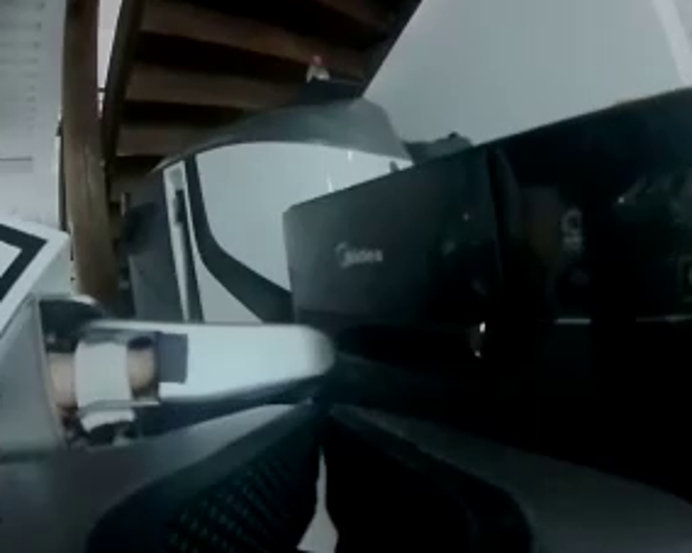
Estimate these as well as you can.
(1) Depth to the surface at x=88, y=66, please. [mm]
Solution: 1225 millimetres
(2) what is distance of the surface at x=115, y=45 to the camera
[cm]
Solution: 103.3 centimetres
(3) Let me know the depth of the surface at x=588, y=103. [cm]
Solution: 126.3 centimetres
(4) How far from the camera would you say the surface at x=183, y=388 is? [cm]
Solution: 12.4 centimetres
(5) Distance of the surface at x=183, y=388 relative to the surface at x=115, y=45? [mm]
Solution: 1483 millimetres
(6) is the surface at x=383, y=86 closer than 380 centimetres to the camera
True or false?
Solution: True
